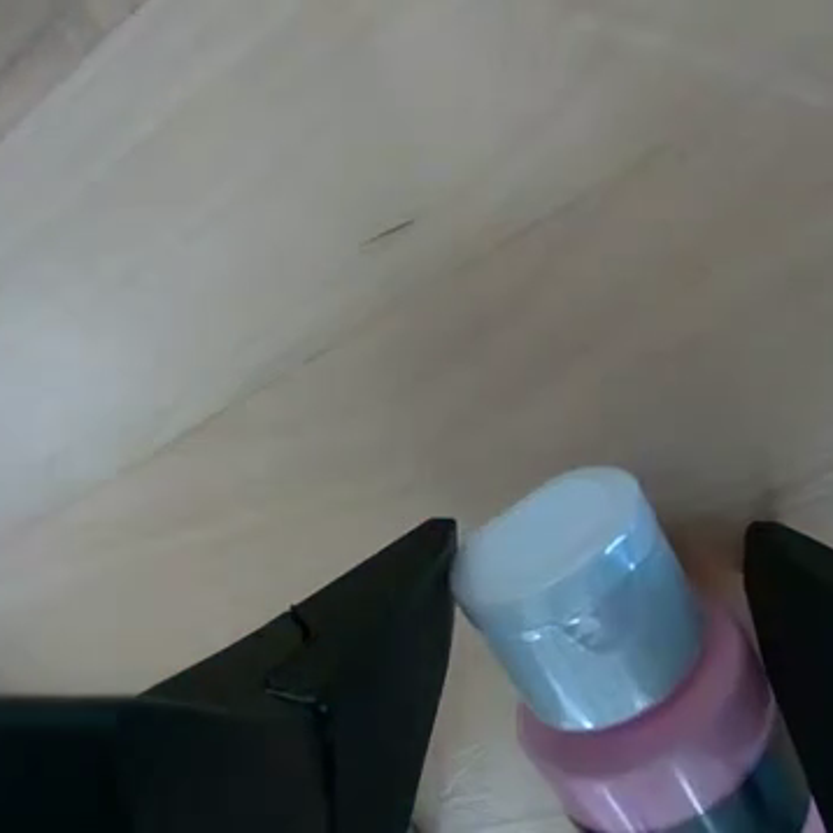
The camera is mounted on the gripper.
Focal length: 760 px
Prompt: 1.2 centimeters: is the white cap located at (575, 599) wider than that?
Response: yep

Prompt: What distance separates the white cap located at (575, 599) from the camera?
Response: 8.4 centimeters

